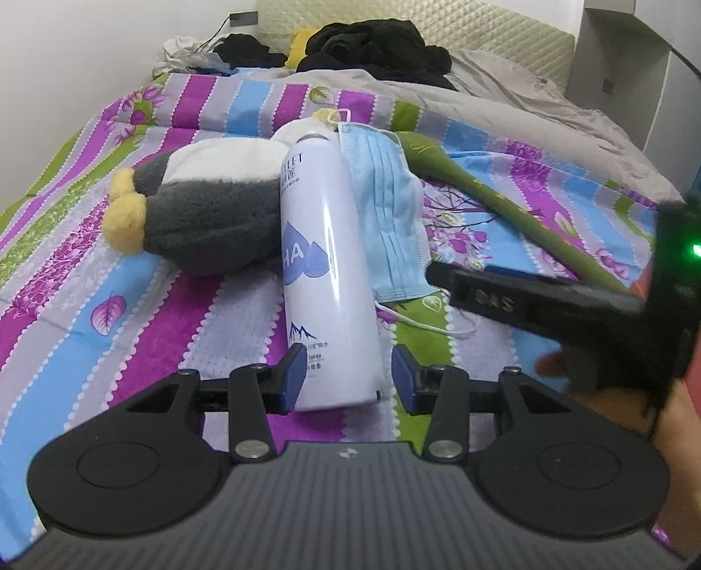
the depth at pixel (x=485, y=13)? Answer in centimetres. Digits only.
128
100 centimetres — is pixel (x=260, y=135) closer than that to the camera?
Yes
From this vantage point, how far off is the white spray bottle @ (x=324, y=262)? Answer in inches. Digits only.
8
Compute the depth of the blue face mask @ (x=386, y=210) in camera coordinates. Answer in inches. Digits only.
12
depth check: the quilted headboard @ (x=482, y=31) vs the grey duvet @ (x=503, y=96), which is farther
quilted headboard
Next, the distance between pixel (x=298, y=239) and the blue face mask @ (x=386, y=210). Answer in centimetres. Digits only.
12
